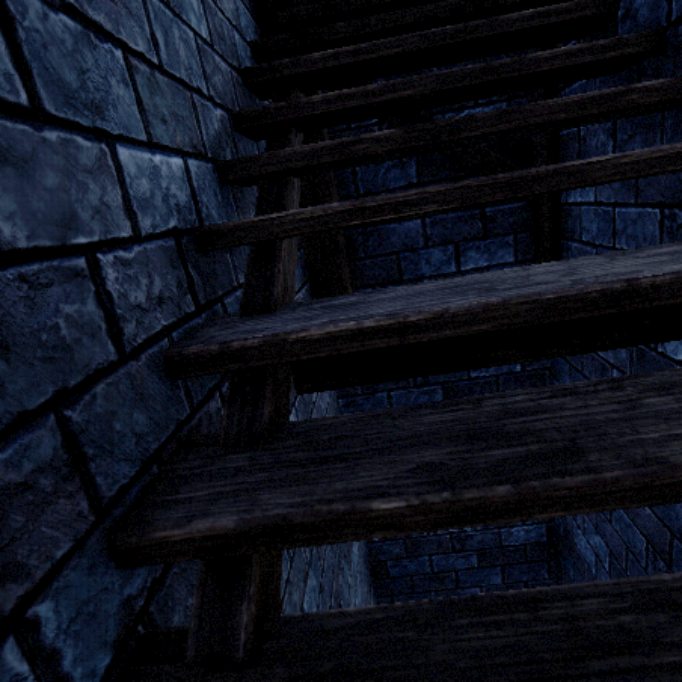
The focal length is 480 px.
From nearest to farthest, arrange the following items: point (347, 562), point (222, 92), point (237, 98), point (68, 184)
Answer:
point (68, 184) → point (222, 92) → point (237, 98) → point (347, 562)

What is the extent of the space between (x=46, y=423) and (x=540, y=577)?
4.15 metres

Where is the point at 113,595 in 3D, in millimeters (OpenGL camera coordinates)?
(-336, -380, -706)

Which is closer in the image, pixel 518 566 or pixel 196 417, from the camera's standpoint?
pixel 196 417

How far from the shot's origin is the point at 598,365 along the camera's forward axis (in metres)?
2.48

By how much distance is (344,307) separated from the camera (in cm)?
110

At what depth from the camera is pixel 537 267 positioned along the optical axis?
1157 millimetres

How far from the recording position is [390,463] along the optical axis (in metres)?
0.77

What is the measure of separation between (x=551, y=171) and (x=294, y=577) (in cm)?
148

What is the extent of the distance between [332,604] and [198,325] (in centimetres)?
163

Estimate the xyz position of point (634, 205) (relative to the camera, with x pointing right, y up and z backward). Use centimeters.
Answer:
(120, 54, -196)

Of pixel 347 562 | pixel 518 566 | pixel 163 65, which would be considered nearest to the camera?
pixel 163 65

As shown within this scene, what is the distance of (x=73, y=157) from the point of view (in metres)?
0.82

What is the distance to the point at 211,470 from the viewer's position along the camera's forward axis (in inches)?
33.8

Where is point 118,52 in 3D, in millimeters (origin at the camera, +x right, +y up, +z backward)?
(-444, 575, -1044)

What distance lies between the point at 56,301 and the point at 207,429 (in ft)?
1.68

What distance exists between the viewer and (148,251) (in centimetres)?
101

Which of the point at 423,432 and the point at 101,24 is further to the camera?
the point at 101,24

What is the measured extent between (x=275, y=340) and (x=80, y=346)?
0.34 m

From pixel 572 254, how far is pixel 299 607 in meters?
2.26

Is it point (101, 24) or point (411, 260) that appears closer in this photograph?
point (101, 24)

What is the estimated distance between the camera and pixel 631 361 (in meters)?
2.11

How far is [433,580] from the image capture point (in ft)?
12.6
